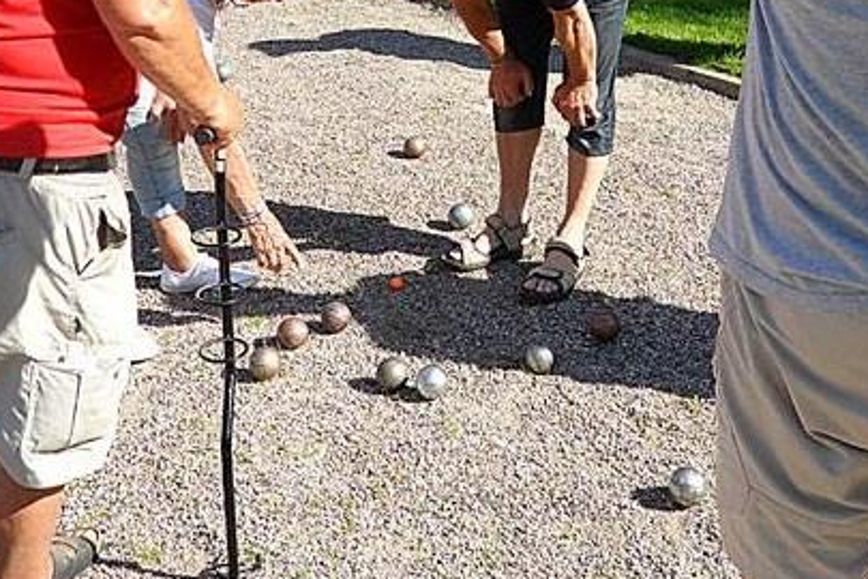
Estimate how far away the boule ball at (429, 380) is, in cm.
400.4
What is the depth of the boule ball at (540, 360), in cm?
415.6
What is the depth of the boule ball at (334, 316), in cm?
448.4
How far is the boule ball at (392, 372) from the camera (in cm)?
406.6
